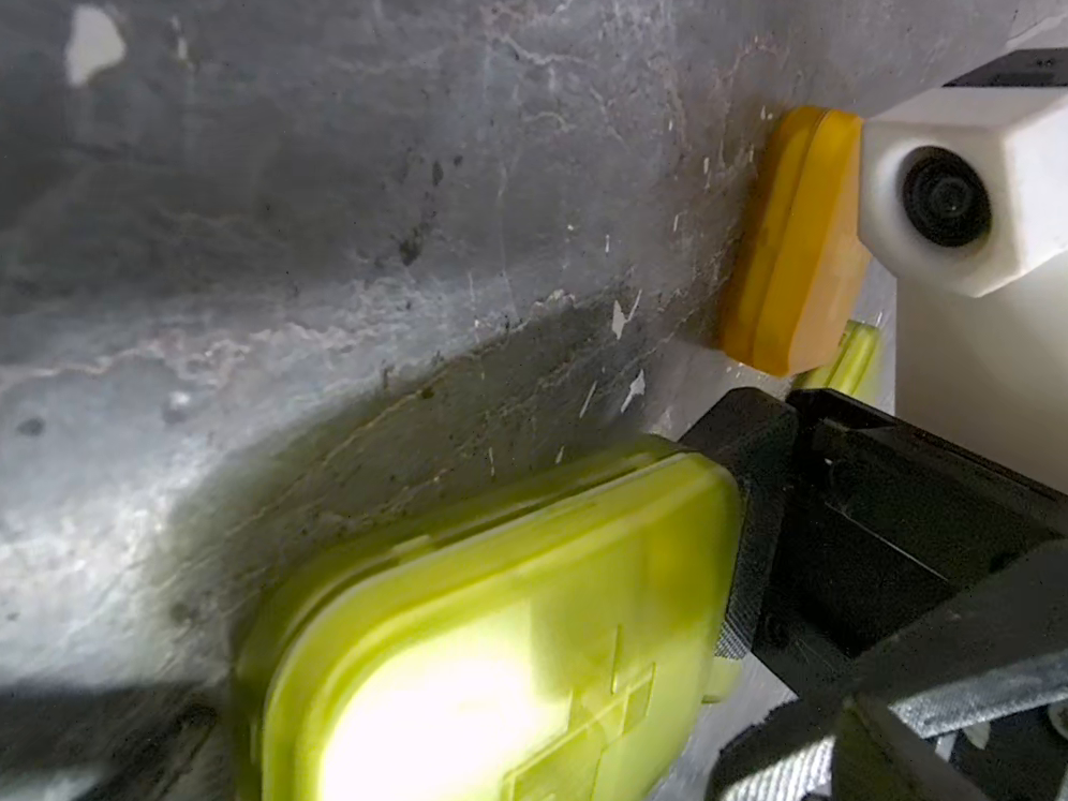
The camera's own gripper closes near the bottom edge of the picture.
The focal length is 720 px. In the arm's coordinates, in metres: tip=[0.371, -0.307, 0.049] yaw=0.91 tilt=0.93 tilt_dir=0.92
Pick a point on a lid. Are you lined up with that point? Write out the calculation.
Lid: pixel (478, 665)
Going straight down, the gripper lands at: (473, 710)
Offset right in the picture ≈ 0.001 m
Offset up in the picture ≈ 0.006 m
Picture right, in the arm's axes = (cos(yaw), sin(yaw)) = (cos(0.91), sin(0.91)) = (0.614, 0.790)
Picture up, in the arm's axes = (-sin(yaw), cos(yaw)) = (-0.790, 0.614)
Move = offset right × picture right + offset up × picture up = 0.001 × (0.614, 0.790) + 0.006 × (-0.790, 0.614) = (-0.004, 0.004) m
New position = tip + move = (0.371, -0.307) + (-0.004, 0.004) = (0.367, -0.303) m
Distance to move = √((-0.004)² + 0.004²) = 0.006 m
Lined up (within 0.02 m)? 0.006 < 0.02, so yes
